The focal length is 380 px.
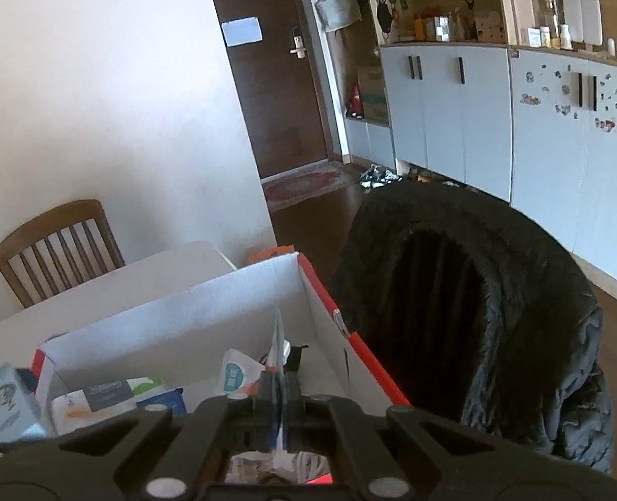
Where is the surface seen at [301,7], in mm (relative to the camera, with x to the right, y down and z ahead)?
(-19, -1937, 2550)

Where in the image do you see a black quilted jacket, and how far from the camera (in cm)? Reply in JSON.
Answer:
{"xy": [515, 310], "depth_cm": 42.4}

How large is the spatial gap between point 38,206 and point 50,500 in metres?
1.334

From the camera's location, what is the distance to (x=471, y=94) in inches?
66.78

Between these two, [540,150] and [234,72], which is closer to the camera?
[540,150]

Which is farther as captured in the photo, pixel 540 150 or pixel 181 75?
pixel 540 150

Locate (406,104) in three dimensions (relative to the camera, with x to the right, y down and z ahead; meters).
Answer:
(0.615, -0.919, 2.184)

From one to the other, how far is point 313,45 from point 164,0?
1.964 meters

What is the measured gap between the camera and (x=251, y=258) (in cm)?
142.2

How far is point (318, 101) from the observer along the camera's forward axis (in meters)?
2.992

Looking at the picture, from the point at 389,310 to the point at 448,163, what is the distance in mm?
1712

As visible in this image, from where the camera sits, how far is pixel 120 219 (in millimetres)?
1196

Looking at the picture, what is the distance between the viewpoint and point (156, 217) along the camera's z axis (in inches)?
49.47

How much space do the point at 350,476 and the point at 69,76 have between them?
1304 mm

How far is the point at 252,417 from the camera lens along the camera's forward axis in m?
0.094

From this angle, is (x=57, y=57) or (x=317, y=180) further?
(x=317, y=180)

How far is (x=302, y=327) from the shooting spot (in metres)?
0.386

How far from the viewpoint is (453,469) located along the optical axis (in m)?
0.058
